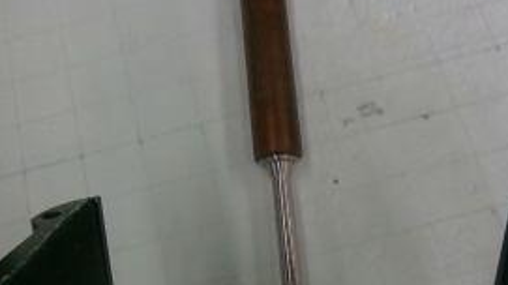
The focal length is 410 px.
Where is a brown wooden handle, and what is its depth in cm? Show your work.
Location: (265, 21)
Endpoints: (248, 65), (291, 62)
Size in the image = sqrt((291 - 248)**2 + (65 - 62)**2) = 43 px
Real size ~ 1.6 cm
Distance = focal length * real size / size in the image = 410 * 1.6 / 43 = 15.3 cm
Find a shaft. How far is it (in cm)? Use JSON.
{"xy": [280, 162], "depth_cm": 14.5}
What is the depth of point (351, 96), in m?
0.156
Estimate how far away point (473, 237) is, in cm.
14.2
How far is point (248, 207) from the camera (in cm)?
14.9
